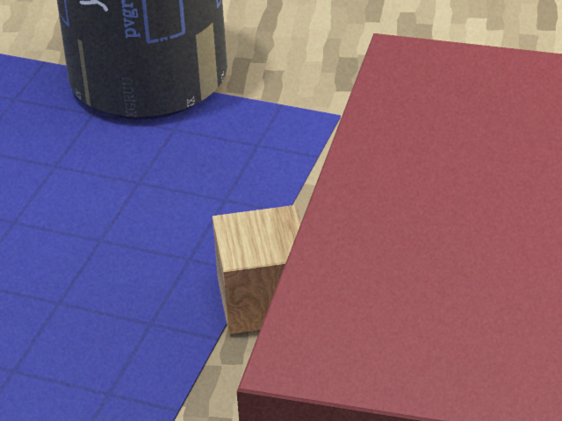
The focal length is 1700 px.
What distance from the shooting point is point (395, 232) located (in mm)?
570

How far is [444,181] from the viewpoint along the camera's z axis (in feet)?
1.937

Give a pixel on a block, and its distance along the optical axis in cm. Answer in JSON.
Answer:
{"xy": [252, 261], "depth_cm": 65.6}

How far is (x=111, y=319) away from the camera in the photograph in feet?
2.242

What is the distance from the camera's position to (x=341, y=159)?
602mm

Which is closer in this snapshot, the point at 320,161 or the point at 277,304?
the point at 277,304

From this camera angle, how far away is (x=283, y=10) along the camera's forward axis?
854 millimetres

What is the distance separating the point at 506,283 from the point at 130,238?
221 millimetres

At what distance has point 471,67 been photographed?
2.105 ft

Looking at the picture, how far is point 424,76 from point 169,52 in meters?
0.160

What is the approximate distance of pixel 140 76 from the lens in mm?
764

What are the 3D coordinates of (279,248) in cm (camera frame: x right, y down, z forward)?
(-0.1, 1.5, 66.1)

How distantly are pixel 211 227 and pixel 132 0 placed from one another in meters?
0.105

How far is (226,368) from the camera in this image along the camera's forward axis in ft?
2.169

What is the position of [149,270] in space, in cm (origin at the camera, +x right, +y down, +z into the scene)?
(-5.4, 2.5, 70.5)

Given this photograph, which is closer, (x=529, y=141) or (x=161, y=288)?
(x=529, y=141)

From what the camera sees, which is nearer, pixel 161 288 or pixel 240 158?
pixel 161 288

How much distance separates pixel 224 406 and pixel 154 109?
0.181 meters
